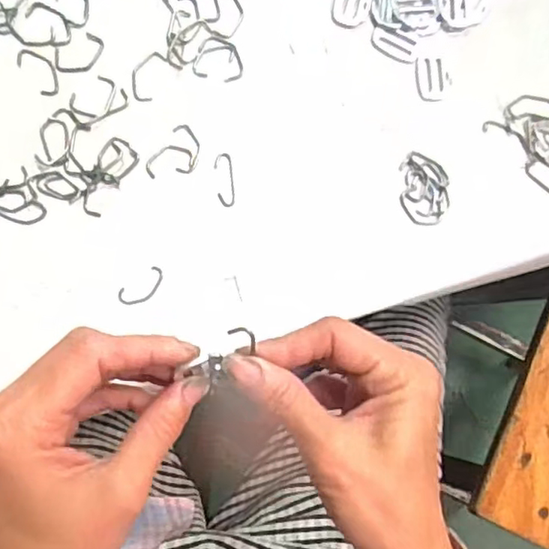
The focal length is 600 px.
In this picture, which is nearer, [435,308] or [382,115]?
[382,115]

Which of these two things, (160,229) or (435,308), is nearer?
(160,229)

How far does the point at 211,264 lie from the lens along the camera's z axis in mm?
392

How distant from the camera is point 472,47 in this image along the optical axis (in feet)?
1.40

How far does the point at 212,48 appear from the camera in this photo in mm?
411

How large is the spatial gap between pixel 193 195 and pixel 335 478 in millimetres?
222

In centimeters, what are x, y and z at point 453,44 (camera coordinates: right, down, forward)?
(12.7, -16.3, 42.6)

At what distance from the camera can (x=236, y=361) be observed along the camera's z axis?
0.25 meters

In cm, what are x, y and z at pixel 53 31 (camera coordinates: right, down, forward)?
(-14.7, -16.1, 40.1)

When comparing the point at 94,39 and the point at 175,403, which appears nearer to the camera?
the point at 175,403

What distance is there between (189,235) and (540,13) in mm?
302

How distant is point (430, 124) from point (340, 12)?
3.95 inches

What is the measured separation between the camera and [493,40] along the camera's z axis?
42.9 cm

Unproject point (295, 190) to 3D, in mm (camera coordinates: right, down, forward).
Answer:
(14, -56, 404)

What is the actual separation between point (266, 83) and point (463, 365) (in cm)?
94.4

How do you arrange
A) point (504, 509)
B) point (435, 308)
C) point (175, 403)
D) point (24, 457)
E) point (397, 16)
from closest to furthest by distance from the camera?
1. point (24, 457)
2. point (175, 403)
3. point (397, 16)
4. point (504, 509)
5. point (435, 308)

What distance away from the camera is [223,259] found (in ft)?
1.29

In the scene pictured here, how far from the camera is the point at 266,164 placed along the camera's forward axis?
404 mm

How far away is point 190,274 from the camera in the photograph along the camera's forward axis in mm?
389

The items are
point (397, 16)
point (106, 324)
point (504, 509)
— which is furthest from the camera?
point (504, 509)

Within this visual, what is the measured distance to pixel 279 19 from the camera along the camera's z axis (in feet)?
1.37

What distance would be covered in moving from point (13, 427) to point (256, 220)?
220 millimetres

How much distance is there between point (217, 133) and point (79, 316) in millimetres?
150
